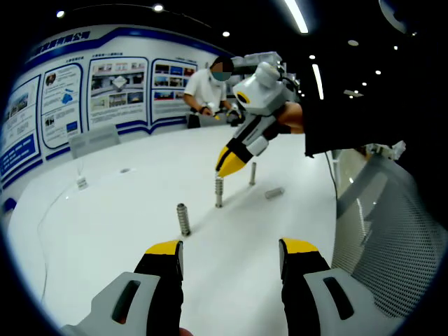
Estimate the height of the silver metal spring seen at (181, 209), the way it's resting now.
59 mm.
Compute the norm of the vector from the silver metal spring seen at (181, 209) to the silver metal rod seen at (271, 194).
208 mm.
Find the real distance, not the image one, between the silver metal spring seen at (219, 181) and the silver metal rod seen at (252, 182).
134 mm.
